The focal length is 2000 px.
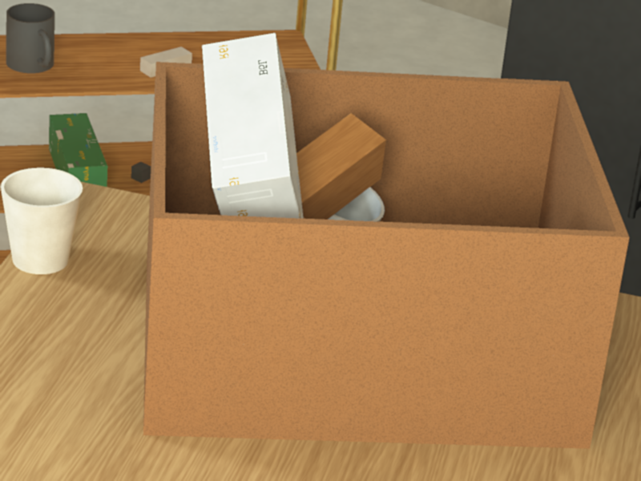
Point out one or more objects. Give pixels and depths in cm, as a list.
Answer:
- block [339,167]: 182.3 cm
- cup [41,217]: 193.2 cm

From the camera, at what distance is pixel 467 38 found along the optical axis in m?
4.63

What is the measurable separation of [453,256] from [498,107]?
30.2cm

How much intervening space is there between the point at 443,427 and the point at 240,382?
187 millimetres

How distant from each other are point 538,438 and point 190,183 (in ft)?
1.43

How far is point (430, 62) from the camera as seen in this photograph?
4.50m

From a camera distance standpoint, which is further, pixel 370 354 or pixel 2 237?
pixel 2 237

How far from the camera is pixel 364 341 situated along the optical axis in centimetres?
172.4

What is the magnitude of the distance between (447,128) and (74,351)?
421mm

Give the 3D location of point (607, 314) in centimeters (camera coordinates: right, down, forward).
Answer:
(24.8, 6.4, 172.6)

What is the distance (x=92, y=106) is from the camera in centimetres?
416.9

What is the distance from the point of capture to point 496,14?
4.70 meters

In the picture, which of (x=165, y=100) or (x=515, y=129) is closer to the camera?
(x=165, y=100)

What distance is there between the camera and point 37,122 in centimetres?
408.6

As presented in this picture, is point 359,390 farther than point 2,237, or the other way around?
point 2,237

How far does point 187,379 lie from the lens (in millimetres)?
1732

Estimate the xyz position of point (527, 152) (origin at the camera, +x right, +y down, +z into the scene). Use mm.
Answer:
(204, -86, 1972)

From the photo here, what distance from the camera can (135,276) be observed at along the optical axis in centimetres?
198.8
